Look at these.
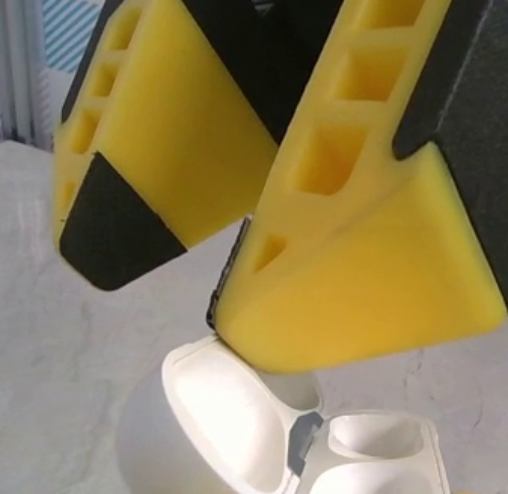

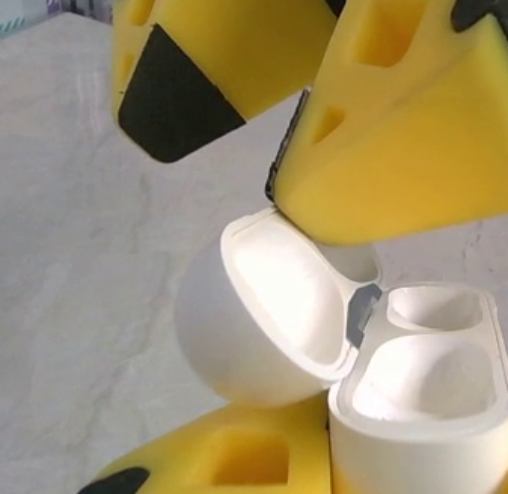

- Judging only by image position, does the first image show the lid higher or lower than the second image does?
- lower
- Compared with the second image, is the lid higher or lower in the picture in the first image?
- lower
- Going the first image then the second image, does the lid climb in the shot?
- yes
